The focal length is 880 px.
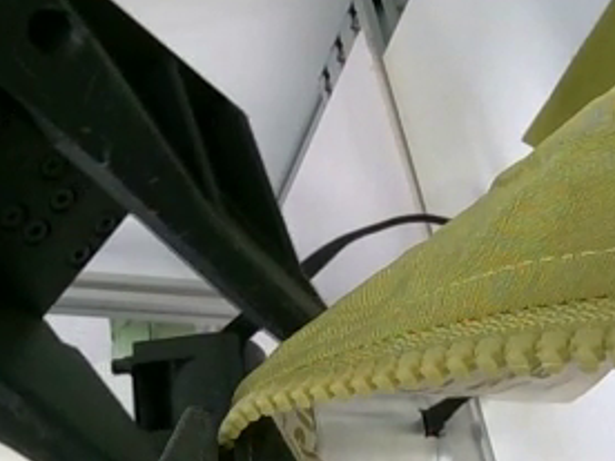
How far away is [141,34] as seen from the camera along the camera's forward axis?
18.8cm

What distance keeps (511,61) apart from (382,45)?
18.2 centimetres

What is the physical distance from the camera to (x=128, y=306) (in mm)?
758

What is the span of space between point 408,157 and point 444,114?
0.04m

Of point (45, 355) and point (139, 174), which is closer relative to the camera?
point (139, 174)

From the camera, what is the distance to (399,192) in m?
0.55

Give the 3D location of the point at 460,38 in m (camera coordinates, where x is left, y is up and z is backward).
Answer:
(-0.084, 0.106, -0.503)

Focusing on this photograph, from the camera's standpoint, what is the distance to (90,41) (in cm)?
15.0

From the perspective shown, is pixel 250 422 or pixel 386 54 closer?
pixel 250 422

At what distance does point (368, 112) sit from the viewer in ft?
1.99

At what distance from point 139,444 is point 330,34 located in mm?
553

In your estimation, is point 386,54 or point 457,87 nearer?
point 457,87

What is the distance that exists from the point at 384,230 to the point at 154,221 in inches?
16.10

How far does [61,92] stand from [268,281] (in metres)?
0.05

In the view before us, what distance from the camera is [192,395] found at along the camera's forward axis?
40.3 centimetres

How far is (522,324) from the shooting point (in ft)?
0.34

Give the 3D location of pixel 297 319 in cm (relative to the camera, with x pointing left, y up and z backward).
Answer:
(0.2, -1.6, -15.5)

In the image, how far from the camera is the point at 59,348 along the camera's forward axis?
7.59 inches

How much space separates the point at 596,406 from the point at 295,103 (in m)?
0.45

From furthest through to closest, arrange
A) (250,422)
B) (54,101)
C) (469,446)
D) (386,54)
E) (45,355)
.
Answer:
(386,54), (469,446), (45,355), (54,101), (250,422)

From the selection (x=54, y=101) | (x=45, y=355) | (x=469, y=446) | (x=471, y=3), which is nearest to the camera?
(x=54, y=101)

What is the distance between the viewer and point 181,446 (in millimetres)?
120

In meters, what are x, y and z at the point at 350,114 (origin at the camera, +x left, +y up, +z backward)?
(-0.030, 0.082, -0.639)
